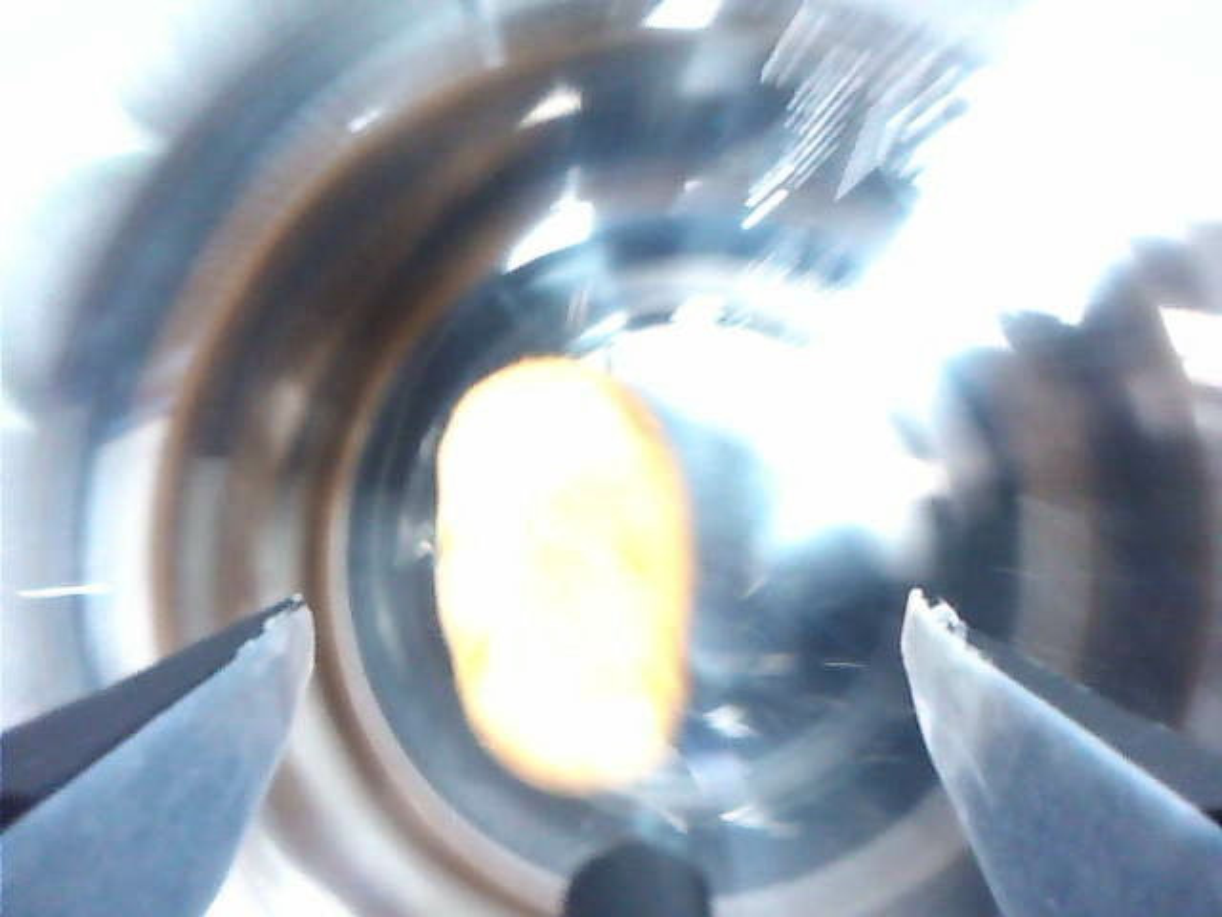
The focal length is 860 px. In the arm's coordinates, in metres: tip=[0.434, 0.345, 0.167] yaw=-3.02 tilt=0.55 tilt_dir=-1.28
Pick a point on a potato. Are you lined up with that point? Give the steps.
Potato: at (564, 574)
Going straight down, the gripper lands at: (652, 647)
Gap right in the image ≈ -0.019 m
Gap up in the image ≈ 0.013 m
Image right, in the arm's axes = (cos(yaw), sin(yaw)) = (cos(-3.02), sin(-3.02)) = (-0.993, -0.121)
Image up, in the arm's axes = (-sin(yaw), cos(yaw)) = (0.121, -0.993)
Move = gap right · image right + gap up · image up = -0.019 · (-0.993, -0.121) + 0.013 · (0.121, -0.993) = (0.020, -0.011) m
New position = tip + move = (0.434, 0.345) + (0.020, -0.011) = (0.454, 0.334) m
Length of the move = √(0.020² + (-0.011)²) = 0.023 m
Lined up (within 0.02 m)? 0.023 ≥ 0.02, so no
